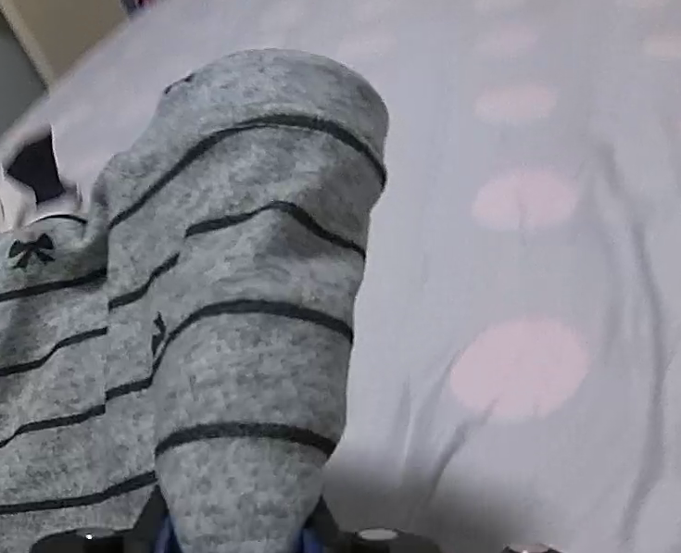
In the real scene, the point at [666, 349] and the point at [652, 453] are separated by 60 millimeters, point to point.
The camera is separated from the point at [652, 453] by 264 millimeters.
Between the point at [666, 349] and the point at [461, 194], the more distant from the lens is the point at [461, 194].
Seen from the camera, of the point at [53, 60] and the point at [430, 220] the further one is the point at [53, 60].
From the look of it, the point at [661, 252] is 354 millimeters from the camera.
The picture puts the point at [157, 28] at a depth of 1252 millimeters.
